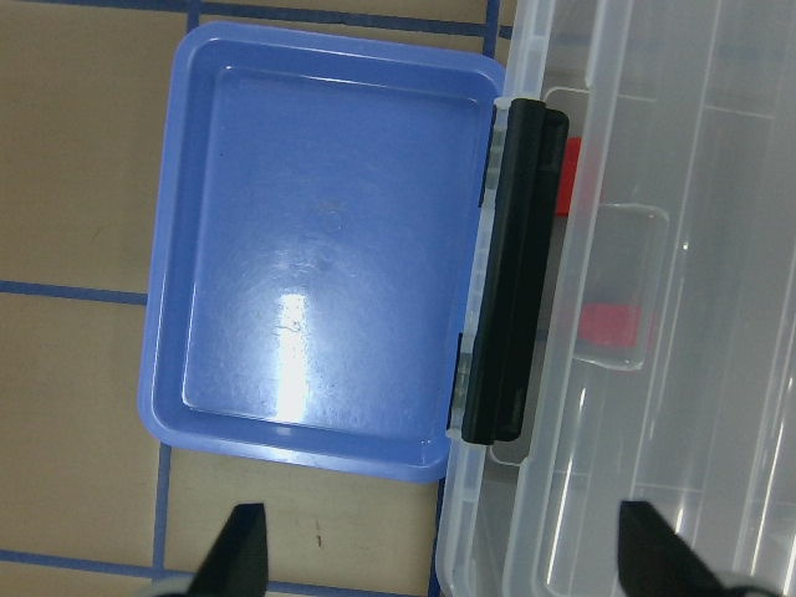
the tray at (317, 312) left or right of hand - Left
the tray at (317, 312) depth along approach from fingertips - 13 inches
